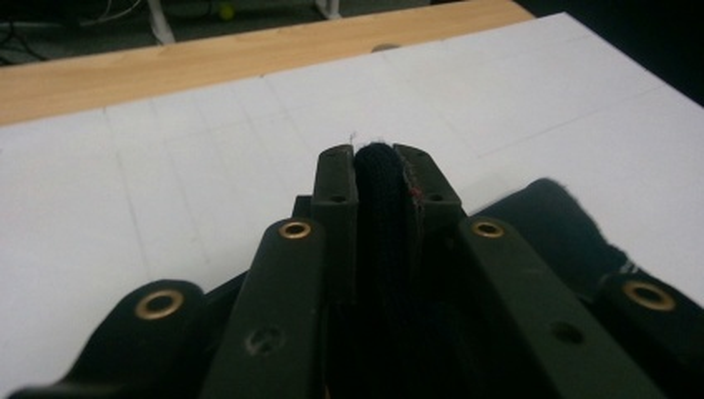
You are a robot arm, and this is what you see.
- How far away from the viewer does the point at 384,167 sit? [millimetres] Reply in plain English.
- Estimated at 103 millimeters.
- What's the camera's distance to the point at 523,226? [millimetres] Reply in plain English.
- Maybe 241 millimeters.
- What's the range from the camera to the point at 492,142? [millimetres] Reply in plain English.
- The depth is 302 millimeters.
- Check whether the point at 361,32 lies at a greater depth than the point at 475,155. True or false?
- True
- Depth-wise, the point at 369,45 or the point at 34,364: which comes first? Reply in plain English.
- That would be the point at 34,364.
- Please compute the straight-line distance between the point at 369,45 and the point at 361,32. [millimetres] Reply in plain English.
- Best guess: 29 millimeters.
